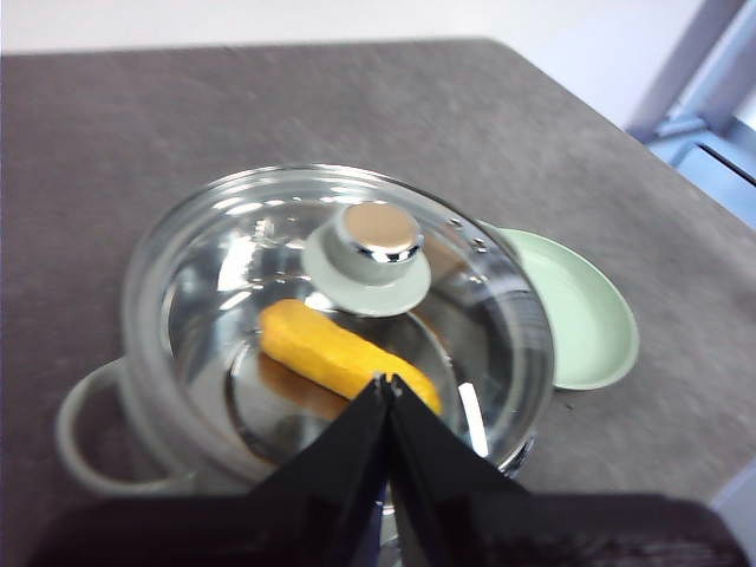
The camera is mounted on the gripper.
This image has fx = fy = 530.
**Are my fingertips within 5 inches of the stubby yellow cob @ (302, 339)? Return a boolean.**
false

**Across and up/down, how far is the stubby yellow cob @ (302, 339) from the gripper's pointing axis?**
2.1 inches left, 3.2 inches down

